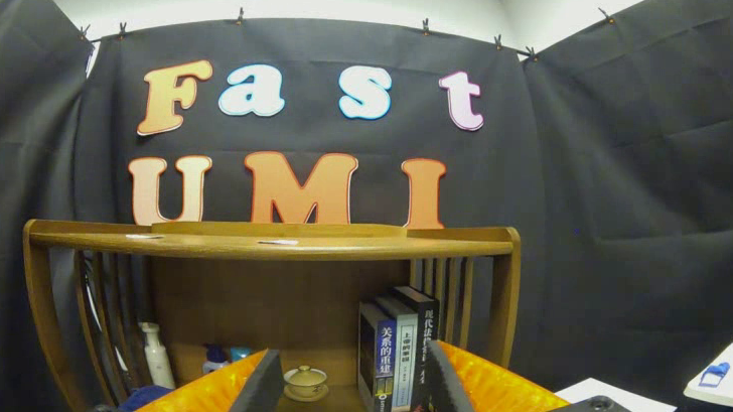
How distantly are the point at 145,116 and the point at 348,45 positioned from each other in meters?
0.808

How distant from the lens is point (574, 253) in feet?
3.570

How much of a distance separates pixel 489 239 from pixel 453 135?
0.869 metres

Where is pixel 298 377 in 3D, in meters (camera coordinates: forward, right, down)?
(0.553, -0.130, 0.383)

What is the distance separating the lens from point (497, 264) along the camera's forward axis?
36.8cm

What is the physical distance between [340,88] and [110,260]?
0.944 m

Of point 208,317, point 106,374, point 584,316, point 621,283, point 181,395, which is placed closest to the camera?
point 181,395

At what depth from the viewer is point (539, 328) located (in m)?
1.126

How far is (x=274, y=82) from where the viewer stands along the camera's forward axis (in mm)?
1041

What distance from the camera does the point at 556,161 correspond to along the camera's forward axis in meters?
1.219

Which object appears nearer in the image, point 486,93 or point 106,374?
point 106,374

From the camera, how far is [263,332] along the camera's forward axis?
616 mm

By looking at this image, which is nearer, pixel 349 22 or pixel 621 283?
pixel 621 283

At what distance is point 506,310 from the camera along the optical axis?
33.7 cm

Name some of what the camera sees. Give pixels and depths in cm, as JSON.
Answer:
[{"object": "small lidded teacup", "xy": [305, 382], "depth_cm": 53.9}, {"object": "white bottle", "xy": [157, 356], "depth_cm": 47.5}, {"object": "wooden cabinet", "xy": [303, 305], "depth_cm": 63.9}]

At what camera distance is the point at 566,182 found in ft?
3.846

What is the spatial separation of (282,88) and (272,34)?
0.295m

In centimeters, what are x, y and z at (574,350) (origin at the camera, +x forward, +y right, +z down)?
(97.3, 81.9, 62.7)
